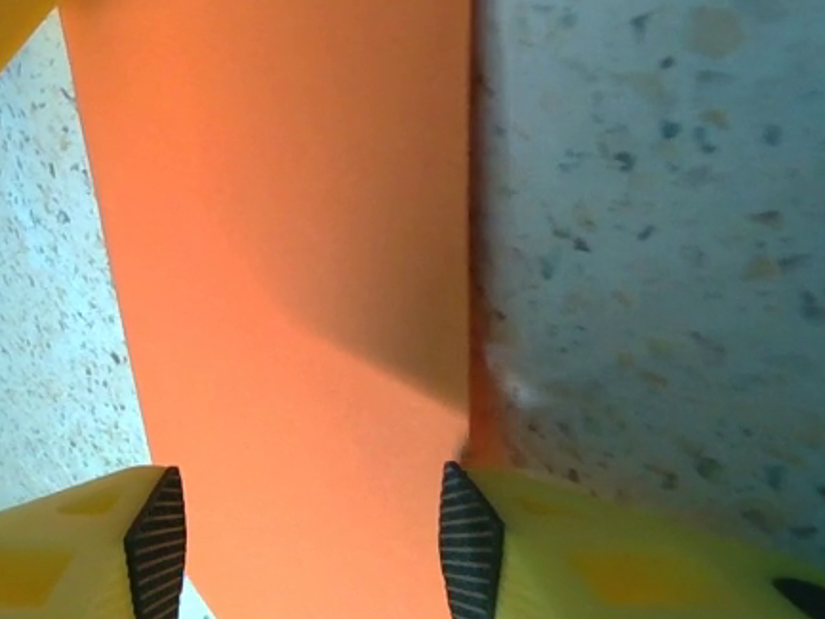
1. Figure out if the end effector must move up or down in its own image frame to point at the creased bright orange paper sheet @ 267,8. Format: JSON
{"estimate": "up"}
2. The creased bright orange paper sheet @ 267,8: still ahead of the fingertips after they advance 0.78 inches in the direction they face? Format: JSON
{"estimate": true}
